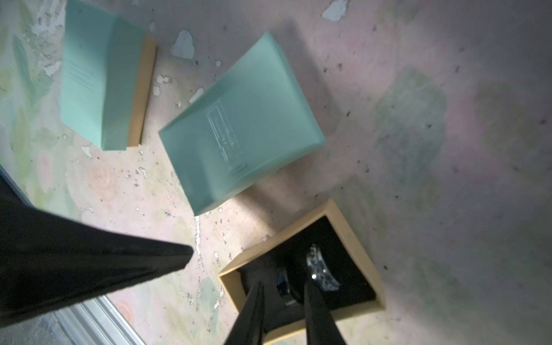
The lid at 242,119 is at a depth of 93 mm.
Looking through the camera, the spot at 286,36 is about 110 mm away.
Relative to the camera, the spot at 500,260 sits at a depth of 89 mm.
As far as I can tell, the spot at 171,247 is 77 mm from the camera.
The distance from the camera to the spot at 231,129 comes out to 96 mm.
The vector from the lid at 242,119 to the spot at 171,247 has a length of 60 mm.
